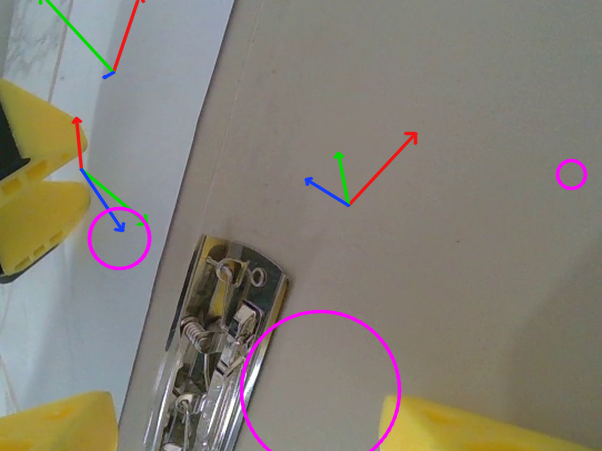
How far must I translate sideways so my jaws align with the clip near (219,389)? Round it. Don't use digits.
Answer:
Left one centimetre
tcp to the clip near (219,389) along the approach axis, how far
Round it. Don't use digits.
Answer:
Four centimetres
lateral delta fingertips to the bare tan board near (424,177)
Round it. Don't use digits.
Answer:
Right four centimetres
